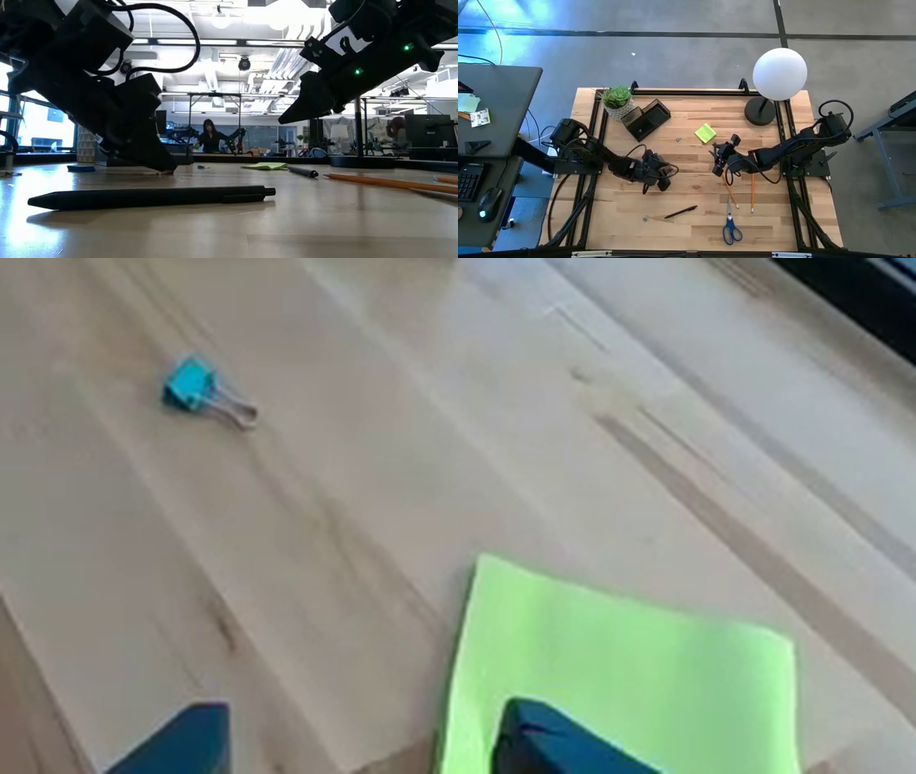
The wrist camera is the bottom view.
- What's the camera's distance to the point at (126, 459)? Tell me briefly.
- I'd say 9.9 in.
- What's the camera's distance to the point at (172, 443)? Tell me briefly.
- I'd say 10.3 in.
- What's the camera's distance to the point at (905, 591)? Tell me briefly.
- I'd say 12.1 in.
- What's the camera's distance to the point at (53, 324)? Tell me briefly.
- I'd say 11.0 in.
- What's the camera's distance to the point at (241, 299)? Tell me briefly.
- I'd say 12.3 in.
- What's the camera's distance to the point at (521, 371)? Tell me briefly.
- I'd say 13.0 in.
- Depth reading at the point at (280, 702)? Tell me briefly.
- I'd say 8.5 in.
